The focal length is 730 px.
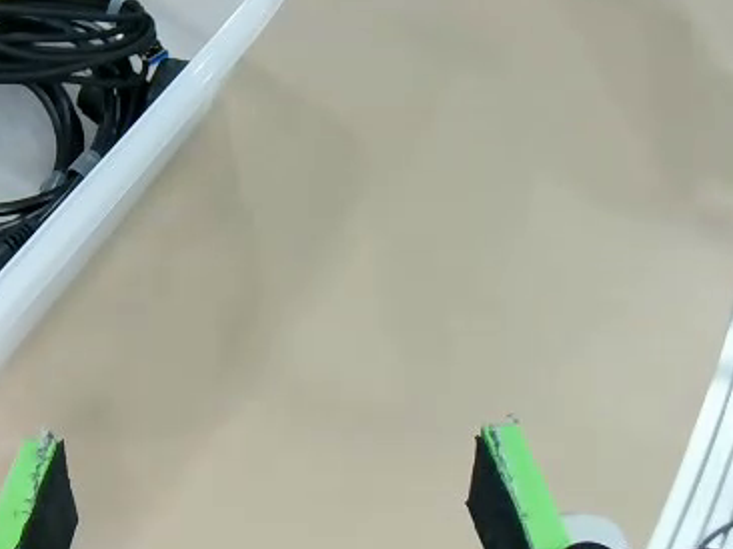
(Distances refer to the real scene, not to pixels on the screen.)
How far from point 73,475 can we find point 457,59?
0.383 meters

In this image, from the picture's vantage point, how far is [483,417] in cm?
40.9

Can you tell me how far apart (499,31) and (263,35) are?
0.193 metres

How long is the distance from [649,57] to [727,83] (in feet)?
0.331

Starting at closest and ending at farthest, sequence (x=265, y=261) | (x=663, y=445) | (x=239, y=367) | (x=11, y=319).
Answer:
(x=11, y=319) → (x=239, y=367) → (x=265, y=261) → (x=663, y=445)

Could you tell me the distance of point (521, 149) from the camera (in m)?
0.499

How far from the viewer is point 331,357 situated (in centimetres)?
39.4

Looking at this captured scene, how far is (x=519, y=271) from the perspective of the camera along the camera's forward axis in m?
0.456

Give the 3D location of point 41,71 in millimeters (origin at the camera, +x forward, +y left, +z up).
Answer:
(325, 160, 101)

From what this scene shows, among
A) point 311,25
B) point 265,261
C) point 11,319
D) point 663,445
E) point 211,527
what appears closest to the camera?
point 11,319

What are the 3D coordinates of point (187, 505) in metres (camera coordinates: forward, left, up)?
(0.338, 0.086, -0.115)

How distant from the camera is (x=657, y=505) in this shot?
422 mm

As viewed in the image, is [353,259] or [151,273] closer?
[151,273]

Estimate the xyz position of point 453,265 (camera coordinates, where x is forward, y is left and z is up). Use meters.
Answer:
(0.443, -0.054, 0.005)

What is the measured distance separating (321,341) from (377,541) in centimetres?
11.2

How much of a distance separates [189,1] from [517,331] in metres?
0.282

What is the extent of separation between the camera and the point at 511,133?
1.646ft

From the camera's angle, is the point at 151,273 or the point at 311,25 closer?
the point at 151,273

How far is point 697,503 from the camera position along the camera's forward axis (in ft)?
1.995

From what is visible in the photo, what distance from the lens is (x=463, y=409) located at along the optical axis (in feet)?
1.334

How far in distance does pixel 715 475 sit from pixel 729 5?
0.490m

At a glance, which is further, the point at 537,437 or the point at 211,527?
the point at 537,437

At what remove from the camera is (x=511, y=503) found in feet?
0.384
